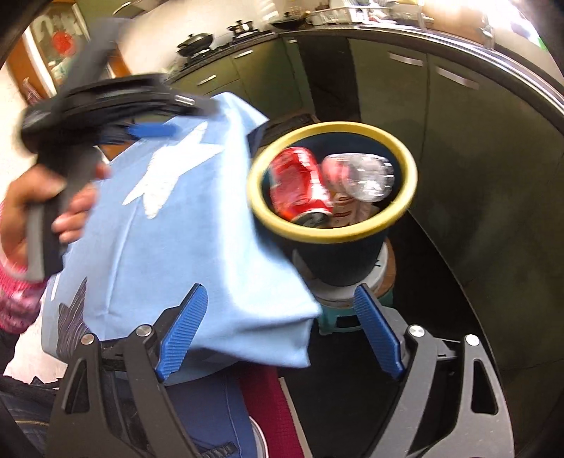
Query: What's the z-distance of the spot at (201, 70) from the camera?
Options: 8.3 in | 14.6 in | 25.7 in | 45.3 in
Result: 45.3 in
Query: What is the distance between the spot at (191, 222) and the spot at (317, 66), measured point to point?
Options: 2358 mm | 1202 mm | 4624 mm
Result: 1202 mm
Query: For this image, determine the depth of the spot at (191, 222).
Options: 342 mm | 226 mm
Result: 226 mm
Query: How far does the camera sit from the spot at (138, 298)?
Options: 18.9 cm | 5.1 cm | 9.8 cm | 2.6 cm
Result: 18.9 cm
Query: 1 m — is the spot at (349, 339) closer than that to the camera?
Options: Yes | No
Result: Yes
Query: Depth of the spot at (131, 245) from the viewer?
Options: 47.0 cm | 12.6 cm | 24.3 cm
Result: 24.3 cm
